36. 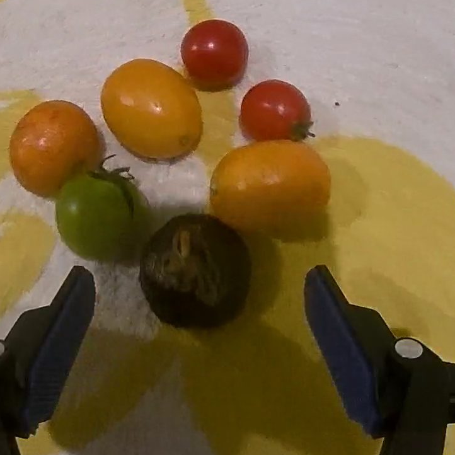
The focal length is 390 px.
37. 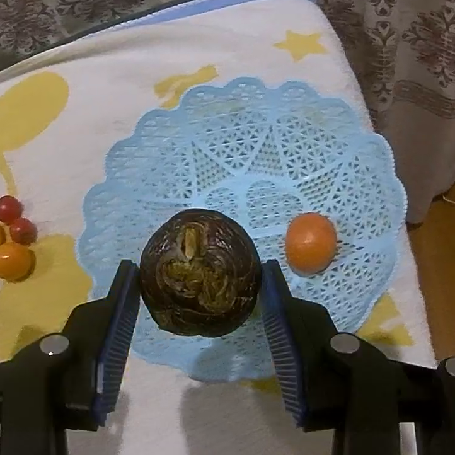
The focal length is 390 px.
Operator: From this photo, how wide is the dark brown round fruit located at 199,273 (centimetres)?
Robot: around 3.8 cm
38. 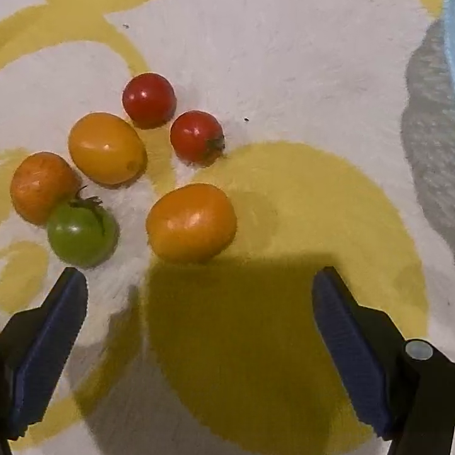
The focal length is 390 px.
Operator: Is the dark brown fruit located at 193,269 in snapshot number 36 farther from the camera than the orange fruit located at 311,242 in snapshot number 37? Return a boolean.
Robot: false
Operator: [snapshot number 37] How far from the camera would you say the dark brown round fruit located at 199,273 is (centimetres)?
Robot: around 10.9 cm
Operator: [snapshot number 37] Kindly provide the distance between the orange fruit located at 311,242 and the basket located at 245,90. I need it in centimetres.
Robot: around 12.9 cm
